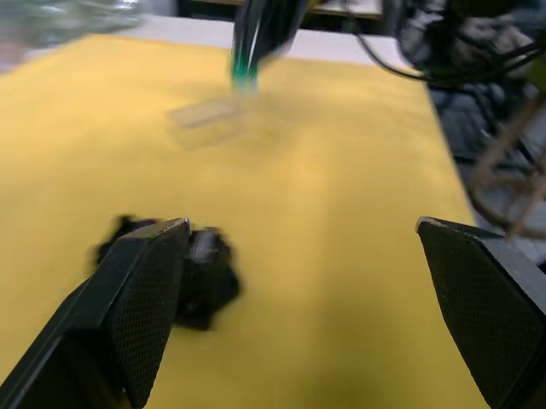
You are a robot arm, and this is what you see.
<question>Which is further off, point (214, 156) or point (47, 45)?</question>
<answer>point (47, 45)</answer>
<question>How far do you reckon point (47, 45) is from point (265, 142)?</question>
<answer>It's about 18.3 inches.</answer>
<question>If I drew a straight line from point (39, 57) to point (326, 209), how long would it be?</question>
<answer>19.1 inches or so.</answer>
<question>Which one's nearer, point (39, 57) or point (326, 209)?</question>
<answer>Point (326, 209) is nearer the lens.</answer>
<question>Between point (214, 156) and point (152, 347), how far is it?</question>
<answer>Roughly 9.0 inches in a straight line.</answer>
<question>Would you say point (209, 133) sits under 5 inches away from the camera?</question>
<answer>No.</answer>
